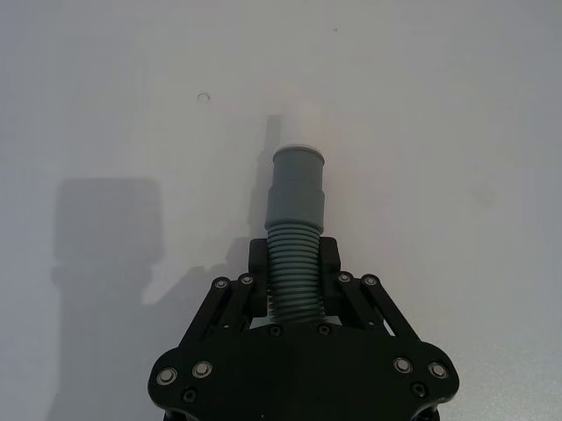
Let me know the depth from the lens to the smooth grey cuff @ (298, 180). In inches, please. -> 6.6 in
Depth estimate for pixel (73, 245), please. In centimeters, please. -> 18.2 cm
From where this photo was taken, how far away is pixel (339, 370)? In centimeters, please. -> 9.3 cm
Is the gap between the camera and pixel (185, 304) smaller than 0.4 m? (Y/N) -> Y
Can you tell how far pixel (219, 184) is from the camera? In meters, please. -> 0.193 m
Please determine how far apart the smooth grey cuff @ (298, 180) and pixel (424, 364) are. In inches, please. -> 3.9 in
